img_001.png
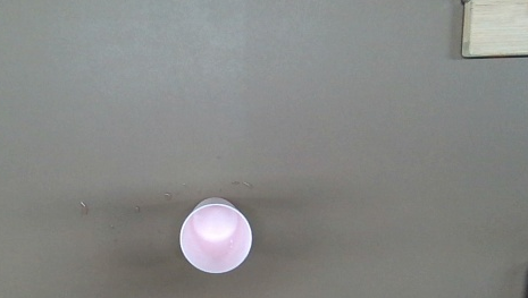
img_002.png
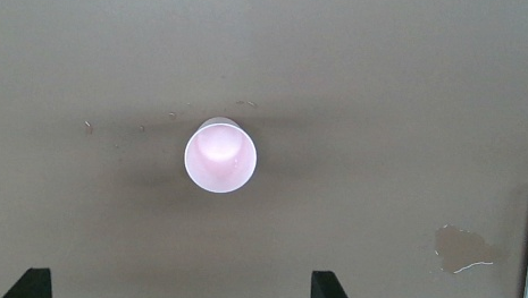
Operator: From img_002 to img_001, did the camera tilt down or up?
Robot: up
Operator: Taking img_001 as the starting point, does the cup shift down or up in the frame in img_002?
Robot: up
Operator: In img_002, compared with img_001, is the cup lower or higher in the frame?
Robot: higher
